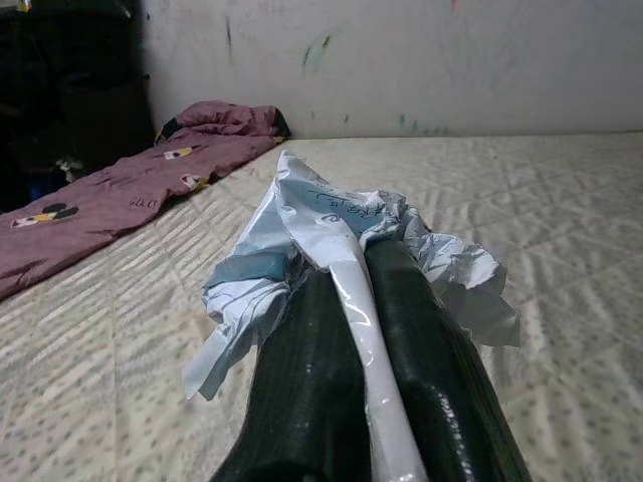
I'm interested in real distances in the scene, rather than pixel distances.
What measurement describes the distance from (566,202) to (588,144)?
15.69 inches

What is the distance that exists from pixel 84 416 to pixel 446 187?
711 mm

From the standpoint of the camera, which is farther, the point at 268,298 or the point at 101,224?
the point at 101,224

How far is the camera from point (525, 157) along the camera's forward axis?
969mm

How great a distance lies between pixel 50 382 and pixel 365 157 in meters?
0.860

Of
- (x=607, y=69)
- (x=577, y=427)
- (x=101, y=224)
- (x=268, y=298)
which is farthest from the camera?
(x=607, y=69)

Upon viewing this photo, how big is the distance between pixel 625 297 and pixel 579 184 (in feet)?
1.270

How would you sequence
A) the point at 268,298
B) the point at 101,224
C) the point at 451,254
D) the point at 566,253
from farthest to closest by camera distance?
the point at 101,224
the point at 566,253
the point at 451,254
the point at 268,298

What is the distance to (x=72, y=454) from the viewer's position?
0.356 metres

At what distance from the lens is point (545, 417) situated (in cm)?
34.2

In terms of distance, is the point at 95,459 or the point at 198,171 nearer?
the point at 95,459

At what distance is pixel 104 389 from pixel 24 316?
24.5 cm

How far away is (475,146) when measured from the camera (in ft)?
3.593

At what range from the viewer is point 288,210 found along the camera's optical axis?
0.323ft

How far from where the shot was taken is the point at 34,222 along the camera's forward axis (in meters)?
0.879

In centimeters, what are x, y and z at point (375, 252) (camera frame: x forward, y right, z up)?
(8.9, 1.2, -0.3)

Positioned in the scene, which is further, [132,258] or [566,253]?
[132,258]

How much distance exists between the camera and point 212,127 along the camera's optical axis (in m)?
1.394

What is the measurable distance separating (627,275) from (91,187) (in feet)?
3.677

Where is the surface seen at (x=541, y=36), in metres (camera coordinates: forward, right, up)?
(1.056, 0.570, 0.521)

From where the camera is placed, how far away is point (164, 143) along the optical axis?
4.609 ft

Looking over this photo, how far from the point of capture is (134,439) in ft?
1.187

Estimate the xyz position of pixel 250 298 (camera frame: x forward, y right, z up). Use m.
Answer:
(0.085, -0.014, -0.013)
